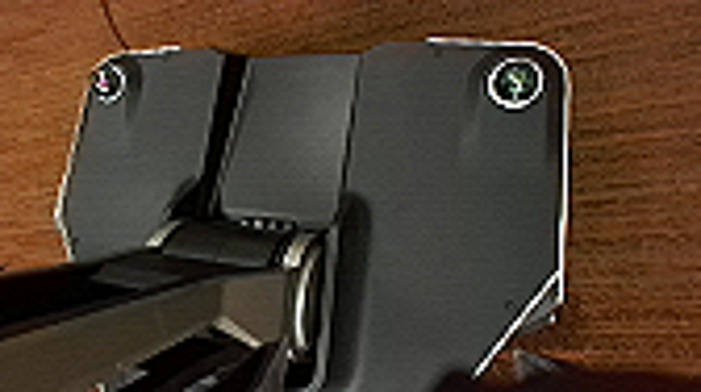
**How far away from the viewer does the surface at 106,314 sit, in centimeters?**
The depth is 18 cm.

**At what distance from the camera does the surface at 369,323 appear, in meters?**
About 0.38 m from the camera.

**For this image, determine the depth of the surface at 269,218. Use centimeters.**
48 cm from the camera.

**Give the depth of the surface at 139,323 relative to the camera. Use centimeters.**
It's about 20 cm away.

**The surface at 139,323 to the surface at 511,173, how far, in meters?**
I'd say 0.35 m.

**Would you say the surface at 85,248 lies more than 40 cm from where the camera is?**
Yes.

